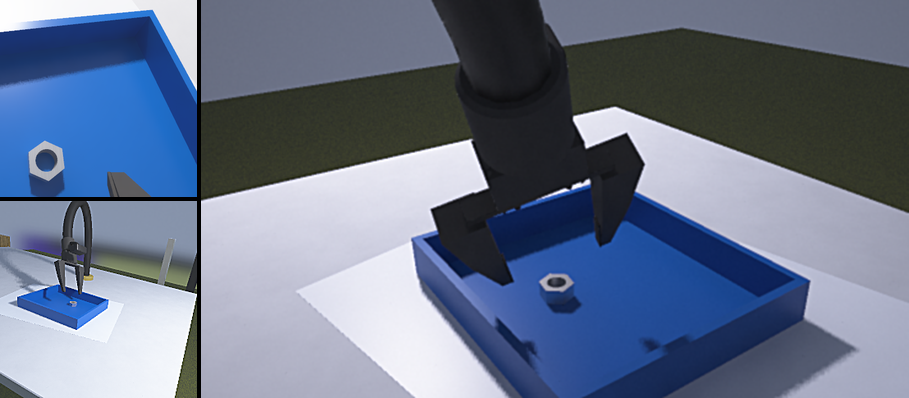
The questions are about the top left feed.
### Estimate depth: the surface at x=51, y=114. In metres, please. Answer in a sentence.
The distance between the lens and the surface at x=51, y=114 is 0.205 metres.

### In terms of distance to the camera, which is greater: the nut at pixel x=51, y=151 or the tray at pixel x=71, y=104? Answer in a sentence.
Ranking the nut at pixel x=51, y=151 and the tray at pixel x=71, y=104 by depth, the farther comes out as the tray.

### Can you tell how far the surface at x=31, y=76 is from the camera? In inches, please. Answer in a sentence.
From the viewpoint of this photo, the surface at x=31, y=76 is 8.3 inches away.

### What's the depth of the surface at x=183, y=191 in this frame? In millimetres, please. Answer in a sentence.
In this image, the depth of the surface at x=183, y=191 is roughly 219 millimetres.

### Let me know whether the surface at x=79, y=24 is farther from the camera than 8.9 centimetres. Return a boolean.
True

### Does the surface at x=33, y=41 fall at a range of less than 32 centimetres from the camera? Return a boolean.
True

